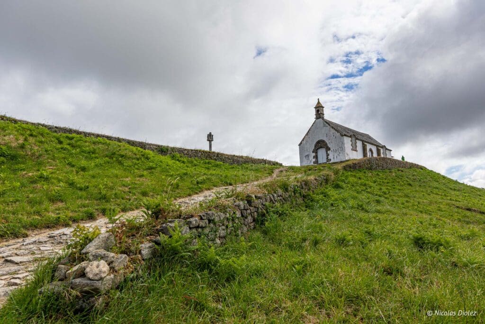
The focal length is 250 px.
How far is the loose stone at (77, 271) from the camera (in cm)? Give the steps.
Edges: (65, 275), (88, 263)
Actual size ≈ 30.8 cm
Apparent size = sqrt((88 - 65)^2 + (275 - 263)^2) = 26 px
Depth = focal length * actual size / apparent size = 250 * 30.8 / 26 = 296.2 cm
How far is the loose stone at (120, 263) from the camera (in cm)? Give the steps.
Edges: (126, 255), (114, 270)
Actual size ≈ 25.5 cm
Apparent size = sqrt((126 - 114)^2 + (270 - 255)^2) = 19 px
Depth = focal length * actual size / apparent size = 250 * 25.5 / 19 = 335.5 cm
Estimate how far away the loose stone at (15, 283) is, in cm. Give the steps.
Edges: (7, 282), (23, 282)
Actual size ≈ 21.6 cm
Apparent size = 23 - 7 = 16 px
Depth = focal length * actual size / apparent size = 250 * 21.6 / 16 = 337.5 cm
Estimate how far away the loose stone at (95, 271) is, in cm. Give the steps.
Edges: (84, 270), (109, 270)
Actual size ≈ 29.2 cm
Apparent size = 109 - 84 = 25 px
Depth = focal length * actual size / apparent size = 250 * 29.2 / 25 = 292.0 cm
